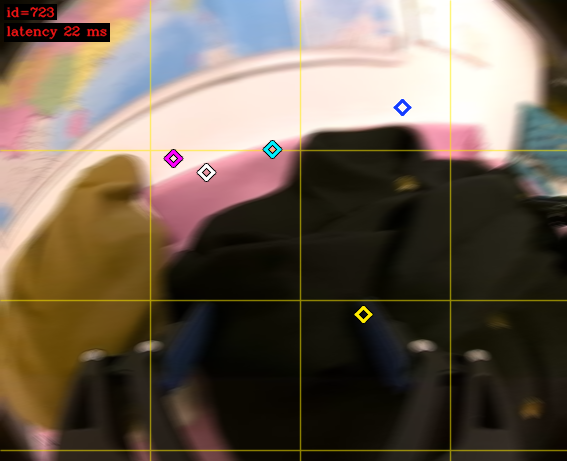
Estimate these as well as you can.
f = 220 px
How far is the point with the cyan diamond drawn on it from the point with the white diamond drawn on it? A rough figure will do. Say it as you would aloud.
three inches
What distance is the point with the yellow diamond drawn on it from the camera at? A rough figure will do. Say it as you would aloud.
four inches
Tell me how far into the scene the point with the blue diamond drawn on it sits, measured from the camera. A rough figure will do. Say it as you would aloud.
ten inches
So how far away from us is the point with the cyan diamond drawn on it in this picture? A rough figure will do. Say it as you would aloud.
ten inches
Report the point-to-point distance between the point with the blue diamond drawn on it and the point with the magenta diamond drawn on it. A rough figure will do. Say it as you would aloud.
thirteen inches
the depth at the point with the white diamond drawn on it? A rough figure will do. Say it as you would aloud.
ten inches
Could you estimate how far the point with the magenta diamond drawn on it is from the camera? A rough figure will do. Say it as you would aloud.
nine inches
